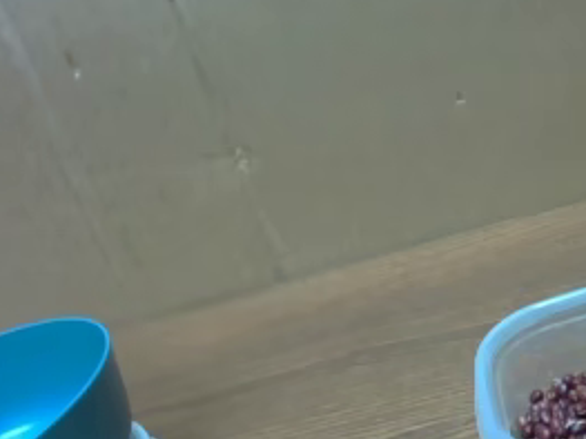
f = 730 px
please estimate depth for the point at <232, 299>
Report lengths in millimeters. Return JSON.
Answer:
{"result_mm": 666}
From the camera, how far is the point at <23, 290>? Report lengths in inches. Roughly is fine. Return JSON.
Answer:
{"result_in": 28}
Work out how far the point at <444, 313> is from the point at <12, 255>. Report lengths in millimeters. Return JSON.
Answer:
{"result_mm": 403}
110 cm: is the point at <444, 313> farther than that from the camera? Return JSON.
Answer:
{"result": false}
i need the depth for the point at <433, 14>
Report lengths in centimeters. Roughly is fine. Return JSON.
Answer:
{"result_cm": 56}
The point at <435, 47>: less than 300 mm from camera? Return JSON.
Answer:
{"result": false}
